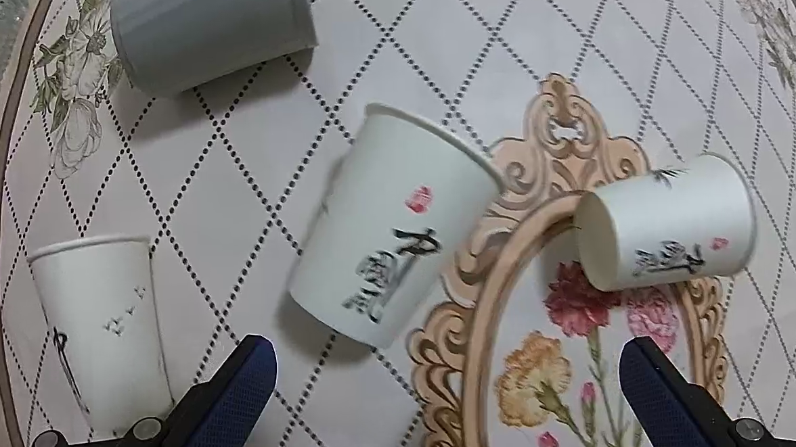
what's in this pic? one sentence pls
Several cups lie on a patterned tablecloth with floral and ornate frame designs, with two dark gripper fingers at the bottom edge.
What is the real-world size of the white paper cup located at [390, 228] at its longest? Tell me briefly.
Roughly 8.9 cm at its longest.
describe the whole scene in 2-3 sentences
The view looks down on a light tablecloth printed with dotted diamond lines, flowers and an ornate tan frame. White cups with dark brush-style markings and a grey cup are spread over it. The dark blue tips of a gripper reach in from the bottom.
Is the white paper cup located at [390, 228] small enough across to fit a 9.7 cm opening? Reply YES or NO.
YES
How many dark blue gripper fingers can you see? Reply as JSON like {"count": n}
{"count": 2}
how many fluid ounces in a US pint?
16 US fluid ounces
